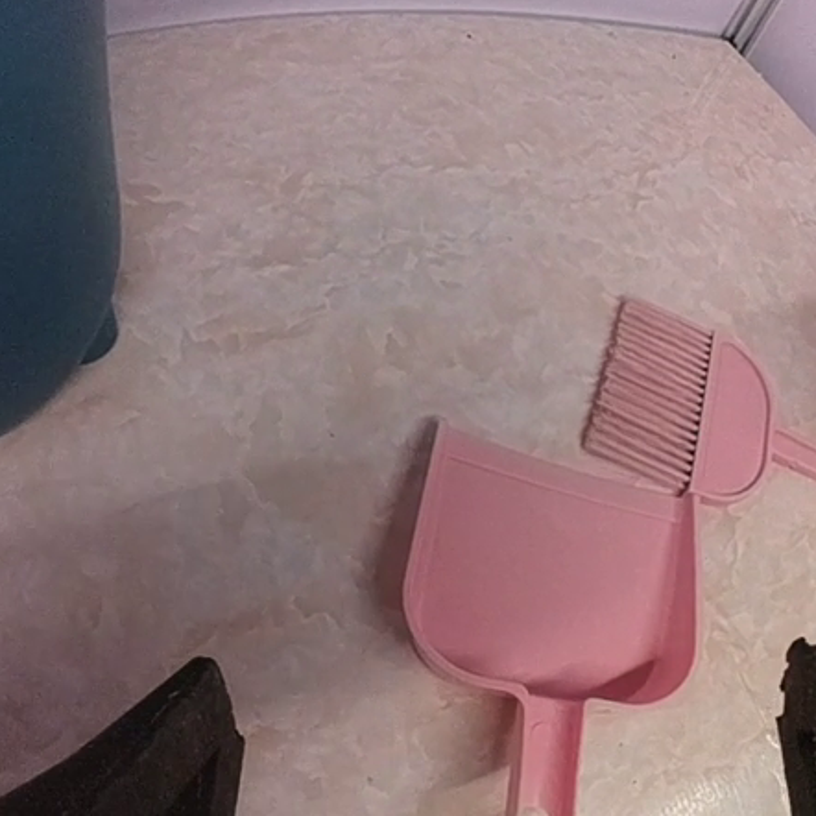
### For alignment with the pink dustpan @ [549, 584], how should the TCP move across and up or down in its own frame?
right 2.3 cm; down 13.4 cm

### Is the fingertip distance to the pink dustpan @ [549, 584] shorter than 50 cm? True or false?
true

